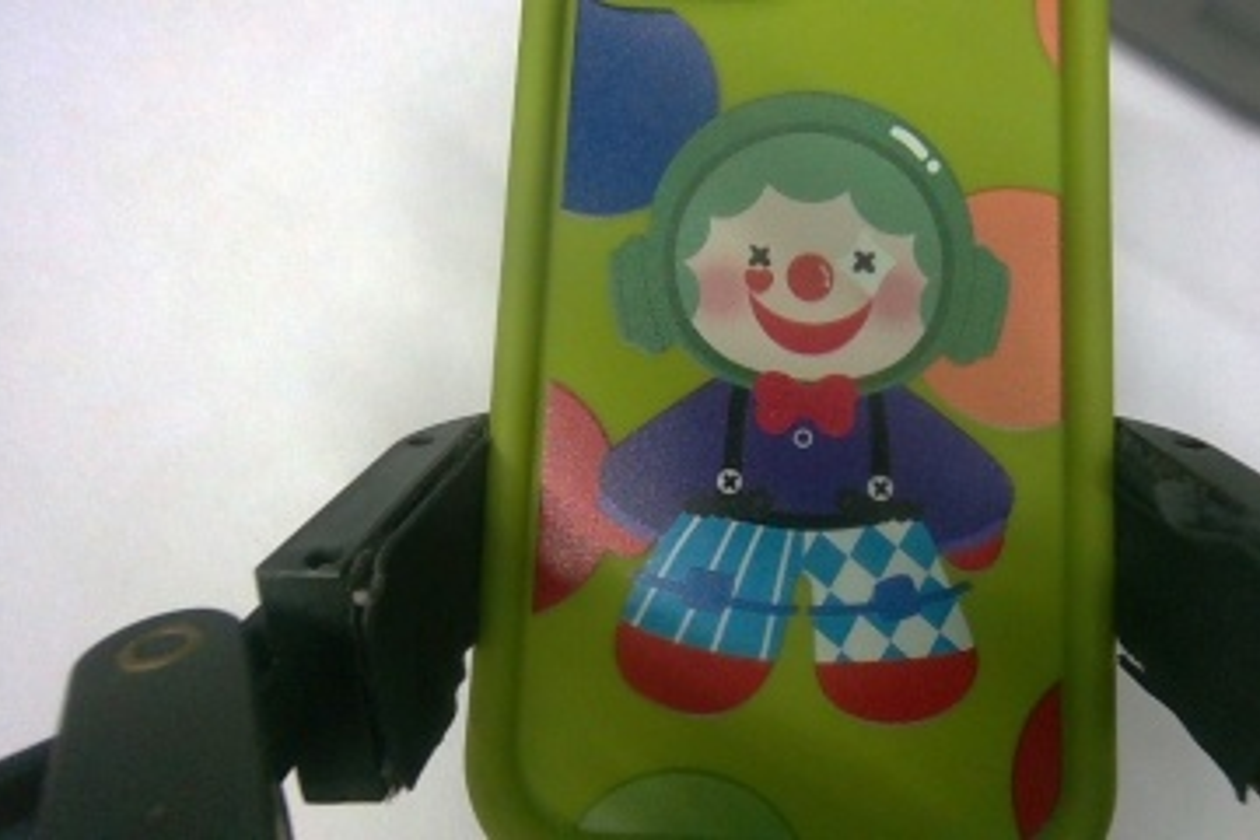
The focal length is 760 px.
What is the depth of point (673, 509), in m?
0.08
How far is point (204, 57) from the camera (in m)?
0.17
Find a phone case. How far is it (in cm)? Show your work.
Position in the image: (792, 649)
Edge pixels: (495, 419), (1111, 419)
Span in pixels = 1111 − 495 = 616 px
True span ≈ 6.8 cm
Distance from the camera = focal length × true span / span in pixels = 760 × 6.8 / 616 = 8.4 cm
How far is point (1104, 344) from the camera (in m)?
0.08
